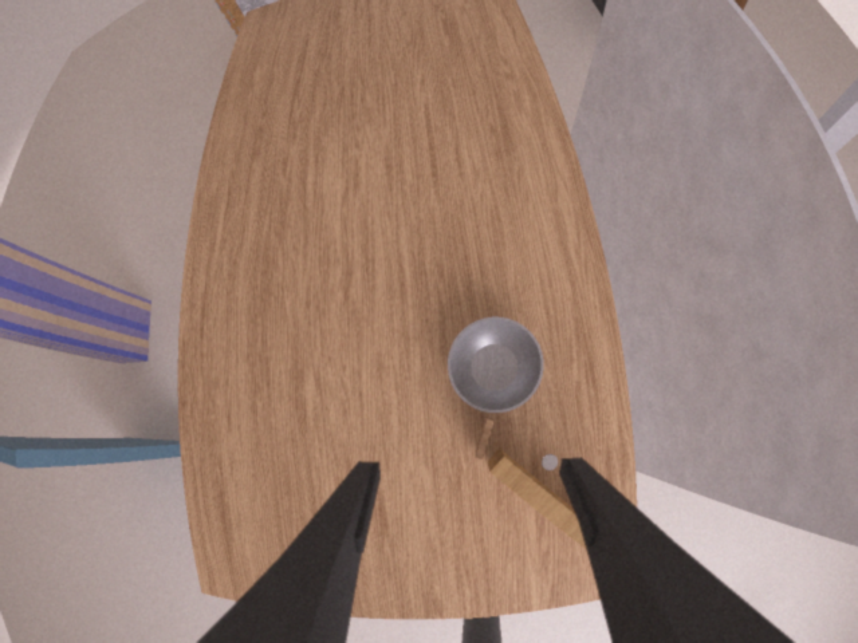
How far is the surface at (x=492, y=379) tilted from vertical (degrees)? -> 90
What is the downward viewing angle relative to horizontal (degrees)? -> 76
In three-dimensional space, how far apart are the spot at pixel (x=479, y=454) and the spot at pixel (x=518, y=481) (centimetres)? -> 5.0
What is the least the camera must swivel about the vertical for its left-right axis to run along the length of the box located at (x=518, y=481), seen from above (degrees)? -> 41
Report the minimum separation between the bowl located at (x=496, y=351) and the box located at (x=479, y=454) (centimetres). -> 0.6
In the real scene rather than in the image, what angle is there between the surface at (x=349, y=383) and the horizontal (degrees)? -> 0
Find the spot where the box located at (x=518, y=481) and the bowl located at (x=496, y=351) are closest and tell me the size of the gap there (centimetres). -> 4.3
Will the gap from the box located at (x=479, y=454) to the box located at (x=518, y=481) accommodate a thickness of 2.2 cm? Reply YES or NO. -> NO
